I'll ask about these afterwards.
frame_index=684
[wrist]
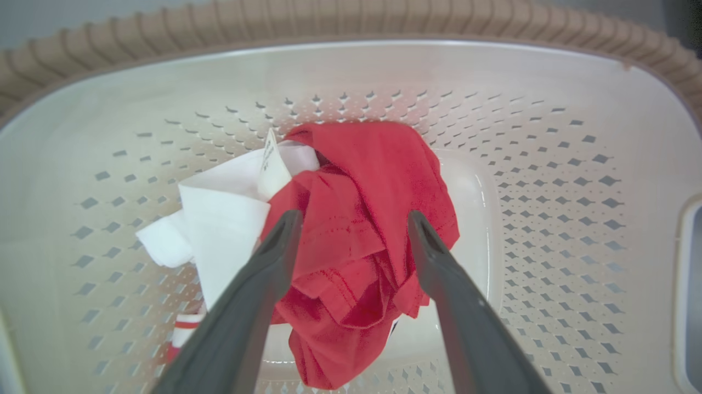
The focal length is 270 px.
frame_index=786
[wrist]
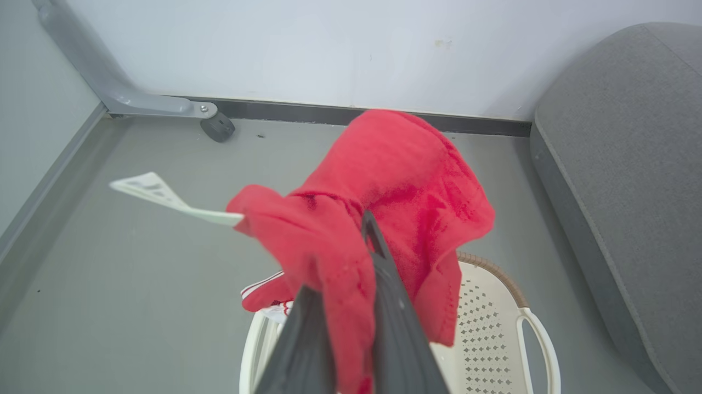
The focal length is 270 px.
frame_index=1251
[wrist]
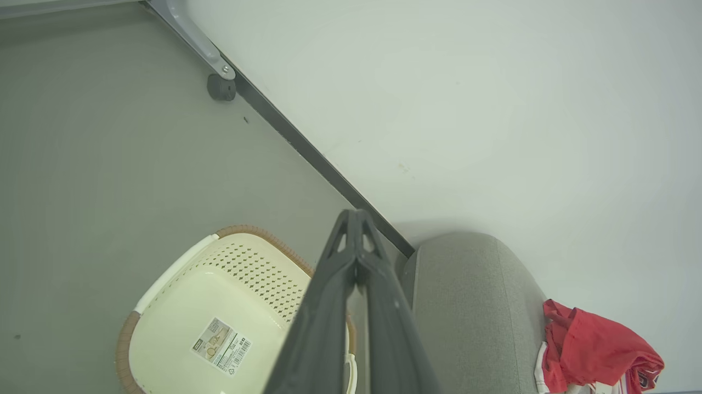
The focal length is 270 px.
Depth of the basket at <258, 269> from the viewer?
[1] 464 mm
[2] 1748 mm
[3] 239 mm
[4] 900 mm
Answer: 1
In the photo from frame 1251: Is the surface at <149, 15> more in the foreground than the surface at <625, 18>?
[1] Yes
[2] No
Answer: 2
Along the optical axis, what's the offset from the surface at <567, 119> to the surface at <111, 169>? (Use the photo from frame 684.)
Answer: -28 mm
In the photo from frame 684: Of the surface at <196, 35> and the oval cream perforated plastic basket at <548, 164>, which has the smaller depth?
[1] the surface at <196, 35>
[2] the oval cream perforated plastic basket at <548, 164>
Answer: 1
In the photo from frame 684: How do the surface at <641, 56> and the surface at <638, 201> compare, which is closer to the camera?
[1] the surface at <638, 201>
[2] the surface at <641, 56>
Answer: 2
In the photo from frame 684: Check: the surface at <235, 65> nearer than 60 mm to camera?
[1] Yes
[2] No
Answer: 2
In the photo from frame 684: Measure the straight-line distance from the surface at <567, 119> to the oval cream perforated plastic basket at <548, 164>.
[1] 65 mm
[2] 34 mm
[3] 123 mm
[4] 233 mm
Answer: 2
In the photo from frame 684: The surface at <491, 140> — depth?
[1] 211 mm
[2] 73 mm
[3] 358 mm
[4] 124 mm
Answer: 1
